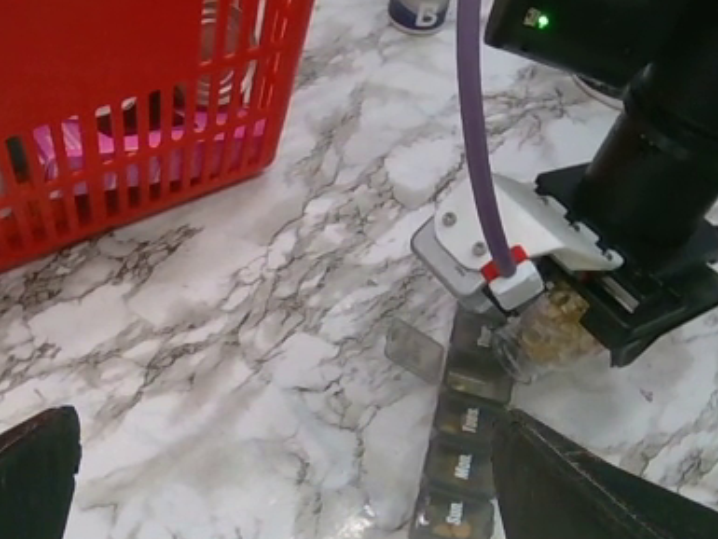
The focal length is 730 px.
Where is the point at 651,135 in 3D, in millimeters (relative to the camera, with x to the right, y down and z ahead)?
(120, -55, 314)

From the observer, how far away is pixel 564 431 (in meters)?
0.428

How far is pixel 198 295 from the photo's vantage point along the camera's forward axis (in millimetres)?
450

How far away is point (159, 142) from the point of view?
0.427 metres

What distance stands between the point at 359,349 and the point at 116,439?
0.494 feet

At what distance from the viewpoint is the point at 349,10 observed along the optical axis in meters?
0.660

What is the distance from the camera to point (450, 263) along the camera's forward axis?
0.313m

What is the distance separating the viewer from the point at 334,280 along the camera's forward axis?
0.472 meters

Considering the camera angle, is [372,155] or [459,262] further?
[372,155]

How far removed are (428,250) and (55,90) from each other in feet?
0.647

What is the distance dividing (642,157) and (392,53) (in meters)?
0.348

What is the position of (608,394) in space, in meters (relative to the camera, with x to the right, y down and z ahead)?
(0.152, 0.077, 0.448)

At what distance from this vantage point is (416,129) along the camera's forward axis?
1.883 ft

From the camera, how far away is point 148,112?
0.403m

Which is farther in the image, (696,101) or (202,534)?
(202,534)

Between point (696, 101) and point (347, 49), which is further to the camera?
point (347, 49)

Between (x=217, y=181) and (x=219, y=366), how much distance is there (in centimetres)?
13.4

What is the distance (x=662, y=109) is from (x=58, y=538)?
0.915 feet

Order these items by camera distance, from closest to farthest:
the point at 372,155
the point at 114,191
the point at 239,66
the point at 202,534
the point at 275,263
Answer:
the point at 202,534, the point at 239,66, the point at 114,191, the point at 275,263, the point at 372,155

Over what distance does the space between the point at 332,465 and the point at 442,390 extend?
0.074 meters

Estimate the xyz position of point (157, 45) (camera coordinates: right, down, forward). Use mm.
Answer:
(-102, -112, 372)

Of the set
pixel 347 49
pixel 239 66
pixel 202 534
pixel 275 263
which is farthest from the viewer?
pixel 347 49

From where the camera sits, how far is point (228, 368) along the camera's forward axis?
421 mm
